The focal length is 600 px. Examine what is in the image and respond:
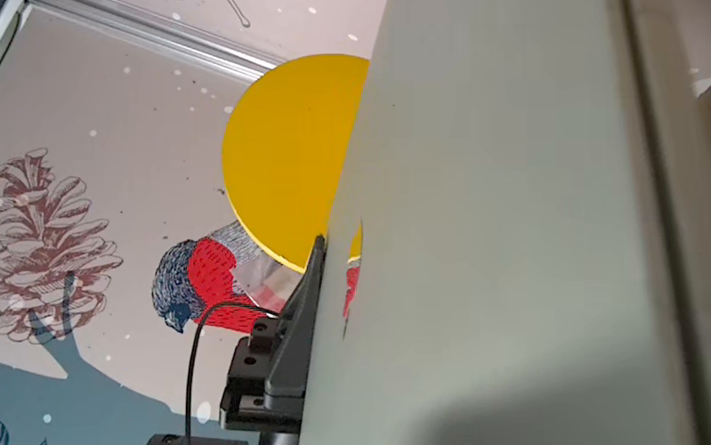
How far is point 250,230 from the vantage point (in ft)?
1.639

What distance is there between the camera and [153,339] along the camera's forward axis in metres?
0.852

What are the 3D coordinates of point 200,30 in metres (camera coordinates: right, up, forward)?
(-0.212, 0.260, 0.948)

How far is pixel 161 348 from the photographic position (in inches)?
33.43

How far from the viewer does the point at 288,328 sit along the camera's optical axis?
36.1 cm

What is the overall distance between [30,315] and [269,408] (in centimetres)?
61.4

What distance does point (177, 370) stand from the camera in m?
0.843

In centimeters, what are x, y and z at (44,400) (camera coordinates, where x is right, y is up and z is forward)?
(-36.8, -20.6, 82.3)

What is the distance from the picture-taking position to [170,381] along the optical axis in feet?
2.753

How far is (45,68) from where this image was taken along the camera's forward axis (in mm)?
939

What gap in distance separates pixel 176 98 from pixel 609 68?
0.943 meters

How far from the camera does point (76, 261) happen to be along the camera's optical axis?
2.861 ft

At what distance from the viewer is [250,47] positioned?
3.124 ft

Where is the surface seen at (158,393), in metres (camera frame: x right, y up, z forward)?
(-0.241, -0.208, 0.834)
